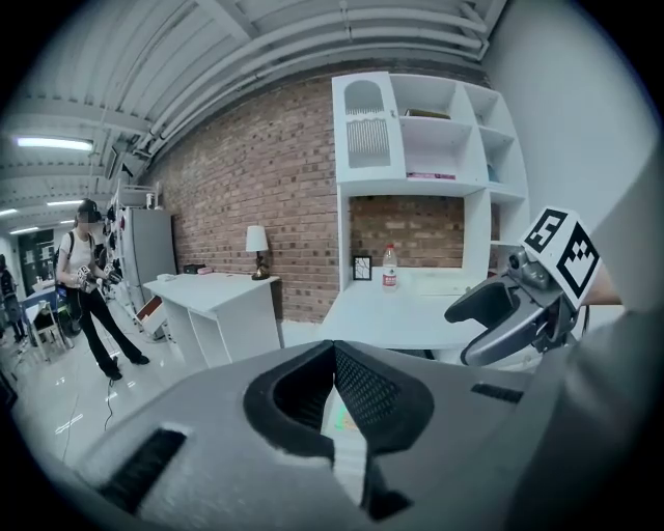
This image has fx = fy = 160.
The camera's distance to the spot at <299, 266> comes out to 1.112 meters.
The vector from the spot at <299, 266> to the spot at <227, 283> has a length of 0.531 meters.
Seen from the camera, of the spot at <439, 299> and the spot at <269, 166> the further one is the spot at <269, 166>.
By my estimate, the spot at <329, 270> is 1.066 meters from the camera.
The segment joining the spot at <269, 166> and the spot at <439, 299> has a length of 1.374 meters.
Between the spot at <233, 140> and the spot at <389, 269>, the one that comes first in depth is the spot at <389, 269>.
